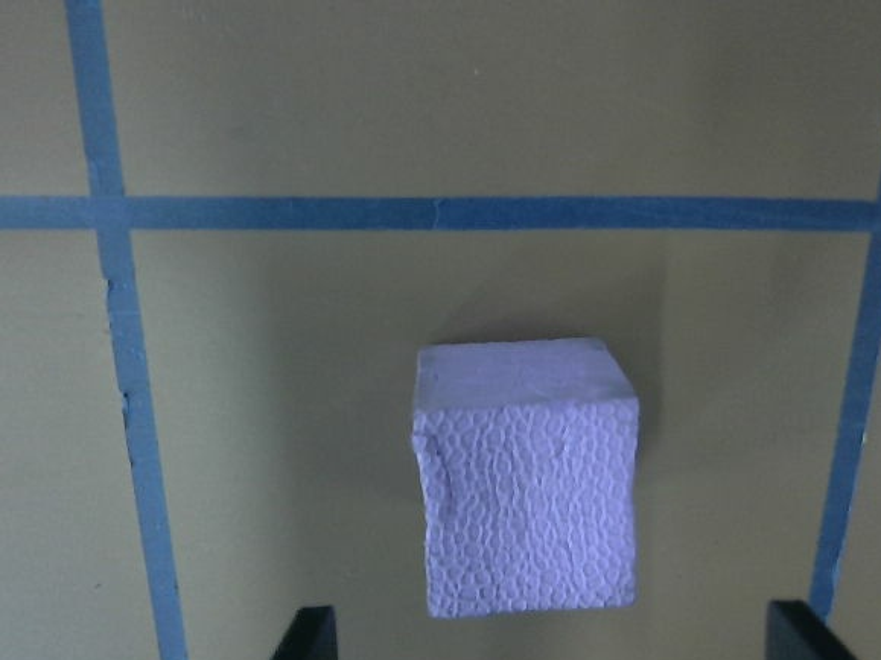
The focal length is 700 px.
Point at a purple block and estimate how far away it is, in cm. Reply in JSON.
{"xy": [525, 426], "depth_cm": 17.1}
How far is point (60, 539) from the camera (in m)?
0.242
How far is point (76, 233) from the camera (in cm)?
21.2
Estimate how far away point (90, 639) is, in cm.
25.4
